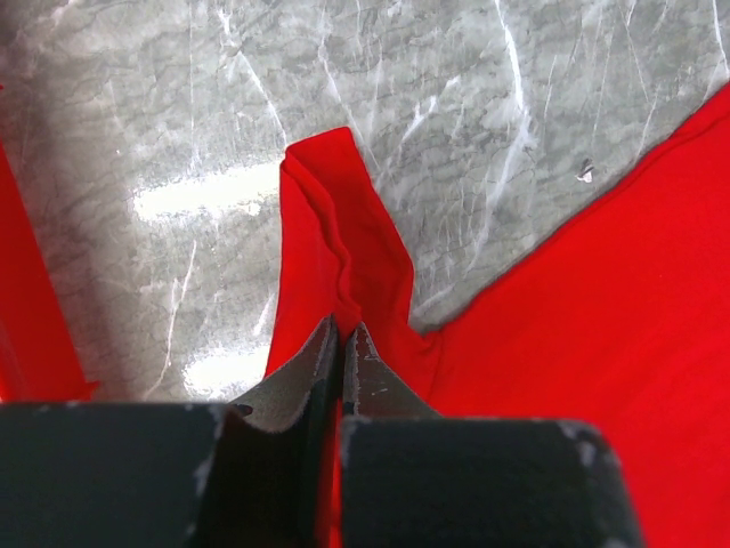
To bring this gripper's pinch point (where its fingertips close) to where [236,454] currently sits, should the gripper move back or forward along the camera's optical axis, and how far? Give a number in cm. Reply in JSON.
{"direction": "back", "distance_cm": 10.9}

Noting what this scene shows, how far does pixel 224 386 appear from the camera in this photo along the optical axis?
0.802ft

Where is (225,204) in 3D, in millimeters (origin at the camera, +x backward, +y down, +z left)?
(-225, -36, 70)

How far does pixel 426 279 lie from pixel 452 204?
0.042 m

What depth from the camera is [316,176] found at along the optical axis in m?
0.218

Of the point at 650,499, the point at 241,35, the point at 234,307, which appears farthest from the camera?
the point at 650,499

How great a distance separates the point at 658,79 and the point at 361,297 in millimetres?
193

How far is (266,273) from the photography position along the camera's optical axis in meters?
0.234

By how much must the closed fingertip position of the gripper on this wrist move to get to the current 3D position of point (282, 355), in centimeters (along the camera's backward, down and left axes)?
(-8.5, 2.4, 3.7)

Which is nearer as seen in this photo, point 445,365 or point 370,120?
point 370,120

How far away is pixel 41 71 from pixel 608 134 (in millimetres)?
282

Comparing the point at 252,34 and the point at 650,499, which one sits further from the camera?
the point at 650,499

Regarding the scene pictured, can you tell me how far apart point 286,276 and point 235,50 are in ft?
0.364

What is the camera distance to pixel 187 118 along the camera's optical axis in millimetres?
216

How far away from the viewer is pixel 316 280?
0.216 meters

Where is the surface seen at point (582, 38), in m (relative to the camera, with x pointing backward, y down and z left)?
(-0.224, -0.121, -0.111)

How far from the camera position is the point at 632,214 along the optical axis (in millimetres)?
242

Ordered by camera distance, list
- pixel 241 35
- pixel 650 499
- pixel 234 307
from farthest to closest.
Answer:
pixel 650 499 → pixel 234 307 → pixel 241 35

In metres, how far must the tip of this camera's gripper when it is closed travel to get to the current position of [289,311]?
0.085

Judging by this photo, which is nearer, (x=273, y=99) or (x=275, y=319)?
(x=273, y=99)

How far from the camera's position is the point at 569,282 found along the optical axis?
248 mm

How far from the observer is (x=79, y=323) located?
23.1 cm

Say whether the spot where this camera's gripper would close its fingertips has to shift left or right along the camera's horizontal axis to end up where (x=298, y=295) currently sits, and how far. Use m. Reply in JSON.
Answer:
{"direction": "left", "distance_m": 0.027}

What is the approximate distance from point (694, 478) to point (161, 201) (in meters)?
0.361

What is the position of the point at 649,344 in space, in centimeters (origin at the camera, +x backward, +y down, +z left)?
(-26.1, 4.0, -16.9)

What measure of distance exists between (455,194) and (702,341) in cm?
17.7

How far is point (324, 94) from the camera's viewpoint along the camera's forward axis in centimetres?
21.9
